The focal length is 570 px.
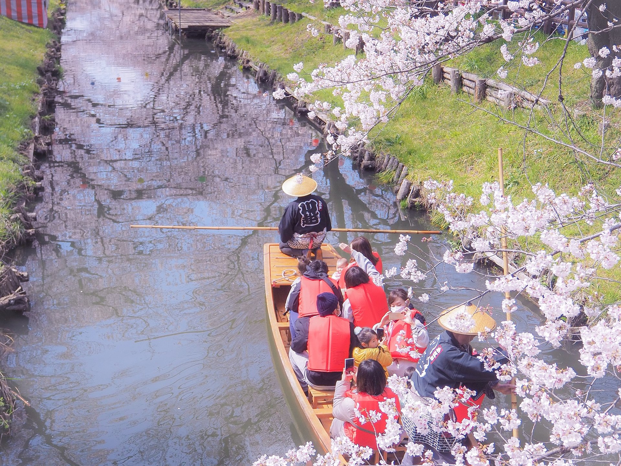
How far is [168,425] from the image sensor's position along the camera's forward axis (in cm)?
576

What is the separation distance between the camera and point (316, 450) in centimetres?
530

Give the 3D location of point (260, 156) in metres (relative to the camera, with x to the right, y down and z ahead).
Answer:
(-1.12, -1.72, 12.97)

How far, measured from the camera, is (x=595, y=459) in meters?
5.32

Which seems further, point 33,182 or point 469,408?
point 33,182

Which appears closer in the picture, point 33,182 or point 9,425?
point 9,425

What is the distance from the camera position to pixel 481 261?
8539 millimetres

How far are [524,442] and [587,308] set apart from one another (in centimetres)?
173

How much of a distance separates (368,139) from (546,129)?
351 cm

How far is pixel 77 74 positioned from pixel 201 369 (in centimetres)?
1586

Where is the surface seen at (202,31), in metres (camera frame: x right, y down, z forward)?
(-4.80, -8.92, 25.44)

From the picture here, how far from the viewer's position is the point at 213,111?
16156 millimetres

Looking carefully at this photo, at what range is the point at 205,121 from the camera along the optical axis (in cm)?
1529

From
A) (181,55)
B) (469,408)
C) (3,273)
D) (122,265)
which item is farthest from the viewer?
(181,55)

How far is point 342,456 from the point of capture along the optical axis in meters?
4.41

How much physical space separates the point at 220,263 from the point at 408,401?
17.9ft

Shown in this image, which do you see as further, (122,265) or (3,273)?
(122,265)

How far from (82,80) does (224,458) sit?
16.4 m

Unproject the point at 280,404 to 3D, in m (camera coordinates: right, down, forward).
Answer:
(-0.32, 1.82, 6.11)

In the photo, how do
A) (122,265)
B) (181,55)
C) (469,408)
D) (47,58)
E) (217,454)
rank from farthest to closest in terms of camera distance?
1. (181,55)
2. (47,58)
3. (122,265)
4. (217,454)
5. (469,408)

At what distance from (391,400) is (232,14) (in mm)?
26168

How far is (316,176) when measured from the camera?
1213 cm

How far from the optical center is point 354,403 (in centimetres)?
414
